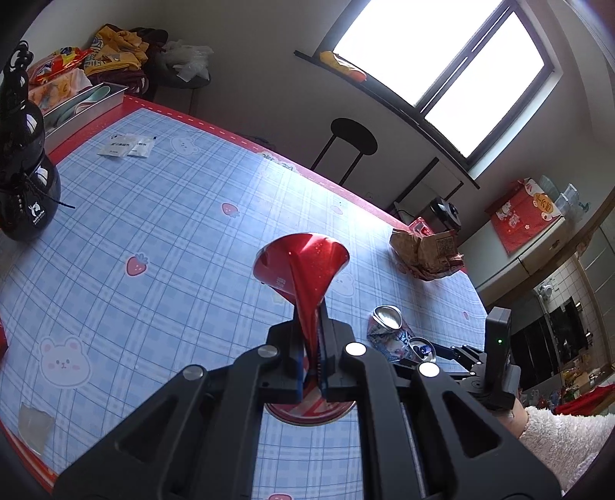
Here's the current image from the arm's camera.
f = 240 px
Under 0.6 m from the camera, the blue checked worktop at (161, 239)?
A: Yes
B: No
Answer:
A: Yes
Under 0.2 m from the camera, the crushed red drink can at (301, 265)?
A: Yes
B: No
Answer:
A: Yes
Under 0.5 m from the camera, point (376, 331)?
A: Yes
B: No
Answer:
A: Yes
Under 0.1 m from the camera, point (364, 350)?
A: Yes
B: No
Answer:
A: Yes
Under 0.1 m from the camera, point (258, 344)?
A: Yes
B: No
Answer:
B: No
Under 0.42 m from the camera, point (113, 285)?
A: Yes
B: No
Answer:
A: Yes
How far away from the viewer does point (174, 287) sit?
A: 0.483 m
B: 0.222 m
C: 0.327 m
Answer:
B: 0.222 m
What's the distance to point (480, 359) from the camera position?
A: 0.233 m
B: 0.342 m
Answer:
A: 0.233 m
